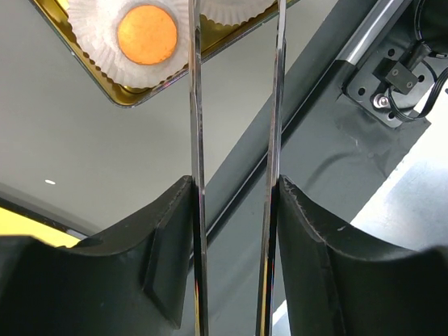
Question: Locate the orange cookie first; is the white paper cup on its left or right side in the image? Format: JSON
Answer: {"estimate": "right"}

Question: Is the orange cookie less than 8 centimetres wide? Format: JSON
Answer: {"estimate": true}

